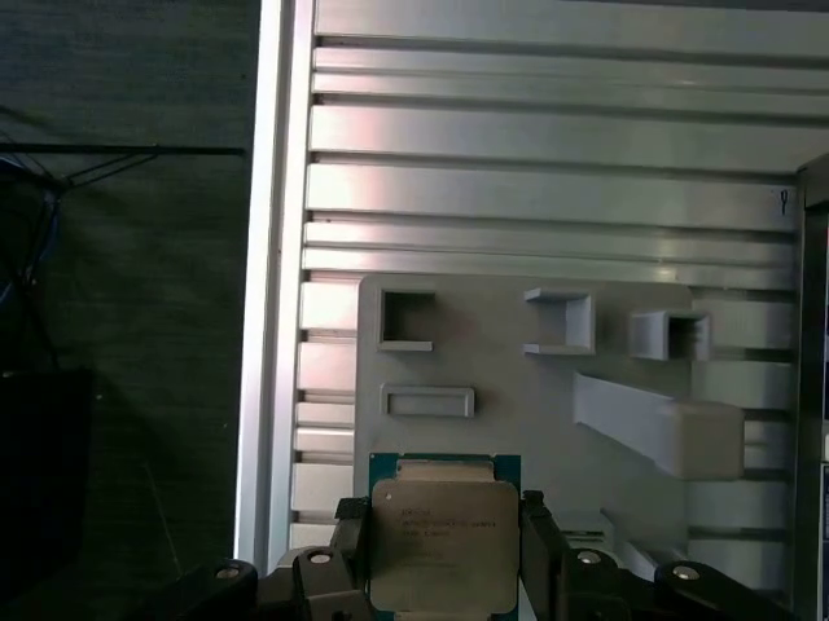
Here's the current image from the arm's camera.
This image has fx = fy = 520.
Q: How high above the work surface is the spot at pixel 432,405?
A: Its height is 17 millimeters.
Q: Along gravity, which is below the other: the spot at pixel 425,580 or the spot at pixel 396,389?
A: The spot at pixel 396,389 is lower.
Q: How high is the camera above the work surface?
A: It's 341 millimeters up.
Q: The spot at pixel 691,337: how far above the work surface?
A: Its height is 33 millimeters.
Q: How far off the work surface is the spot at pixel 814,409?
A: Its height is 18 millimeters.
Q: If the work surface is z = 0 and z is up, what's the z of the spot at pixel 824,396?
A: Its height is 19 millimeters.
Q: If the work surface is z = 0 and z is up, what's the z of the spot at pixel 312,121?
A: It's 0 millimeters up.
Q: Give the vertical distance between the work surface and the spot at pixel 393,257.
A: Its height is 0 millimeters.
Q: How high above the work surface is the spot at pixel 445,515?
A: Its height is 192 millimeters.
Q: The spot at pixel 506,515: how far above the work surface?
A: Its height is 192 millimeters.
